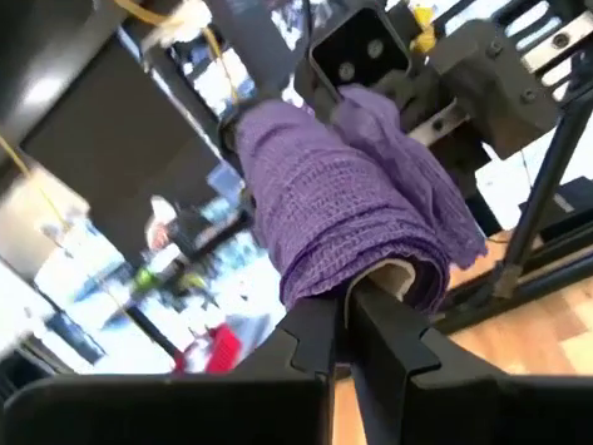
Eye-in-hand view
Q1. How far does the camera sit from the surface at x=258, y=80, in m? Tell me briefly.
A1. The surface at x=258, y=80 sits about 0.81 metres away.

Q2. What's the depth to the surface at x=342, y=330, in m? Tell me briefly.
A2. 0.09 metres from the camera.

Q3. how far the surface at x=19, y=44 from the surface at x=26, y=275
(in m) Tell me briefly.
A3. It comes to 1.98 metres.

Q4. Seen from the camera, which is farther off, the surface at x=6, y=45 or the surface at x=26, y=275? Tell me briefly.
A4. It would be the surface at x=26, y=275.

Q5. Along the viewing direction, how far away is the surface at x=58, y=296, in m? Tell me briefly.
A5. The camera is 3.75 metres from the surface at x=58, y=296.

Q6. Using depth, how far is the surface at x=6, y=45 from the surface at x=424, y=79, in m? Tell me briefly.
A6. approx 3.95 metres

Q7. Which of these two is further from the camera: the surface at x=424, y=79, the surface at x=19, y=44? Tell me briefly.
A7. Looks like the surface at x=19, y=44.

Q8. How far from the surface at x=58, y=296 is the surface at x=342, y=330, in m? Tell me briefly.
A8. roughly 4.34 metres

